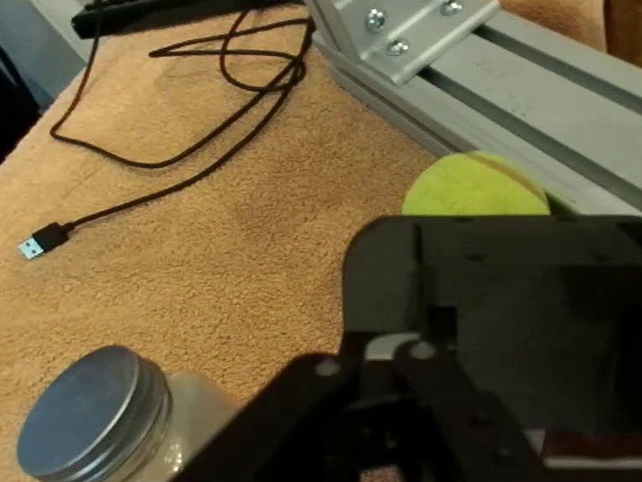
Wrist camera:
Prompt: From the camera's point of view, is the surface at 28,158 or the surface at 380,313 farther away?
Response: Probably the surface at 28,158.

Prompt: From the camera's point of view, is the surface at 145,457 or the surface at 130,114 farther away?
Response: Probably the surface at 130,114.

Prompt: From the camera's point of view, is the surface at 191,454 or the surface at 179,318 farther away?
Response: Probably the surface at 179,318.

